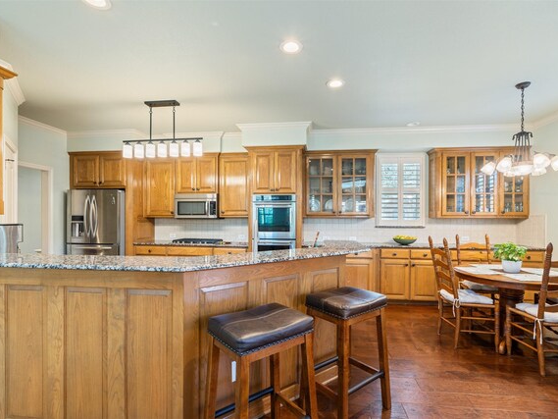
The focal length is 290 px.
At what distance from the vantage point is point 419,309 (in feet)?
13.4

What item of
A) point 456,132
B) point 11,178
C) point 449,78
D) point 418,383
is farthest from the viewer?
point 456,132

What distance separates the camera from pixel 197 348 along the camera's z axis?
1659 mm

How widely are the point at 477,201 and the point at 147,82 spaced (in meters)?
4.61

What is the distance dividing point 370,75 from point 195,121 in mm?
2506

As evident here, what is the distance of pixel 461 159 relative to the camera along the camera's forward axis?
437 cm

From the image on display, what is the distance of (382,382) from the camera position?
2.00m

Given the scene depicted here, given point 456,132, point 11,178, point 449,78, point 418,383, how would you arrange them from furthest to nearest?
point 456,132
point 11,178
point 449,78
point 418,383

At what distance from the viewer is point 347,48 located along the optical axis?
7.58ft

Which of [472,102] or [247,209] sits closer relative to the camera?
[472,102]

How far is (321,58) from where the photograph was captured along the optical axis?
2.46 meters

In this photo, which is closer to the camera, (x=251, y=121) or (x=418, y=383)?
(x=418, y=383)

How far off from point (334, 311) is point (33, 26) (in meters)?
2.85

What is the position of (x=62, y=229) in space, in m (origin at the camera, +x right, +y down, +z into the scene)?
(-3.38, 0.31, 4.71)

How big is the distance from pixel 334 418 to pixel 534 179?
4.42m

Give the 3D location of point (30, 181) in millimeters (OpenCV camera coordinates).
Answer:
(-4156, -478, 5063)

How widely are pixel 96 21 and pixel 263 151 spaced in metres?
2.52

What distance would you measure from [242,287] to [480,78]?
9.60ft

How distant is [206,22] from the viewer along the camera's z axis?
205 centimetres

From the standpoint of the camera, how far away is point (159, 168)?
4.91 meters

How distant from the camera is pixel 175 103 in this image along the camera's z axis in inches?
136

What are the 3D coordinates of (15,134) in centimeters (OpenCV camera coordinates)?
(-294, -83, 337)

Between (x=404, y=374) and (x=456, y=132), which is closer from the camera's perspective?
(x=404, y=374)
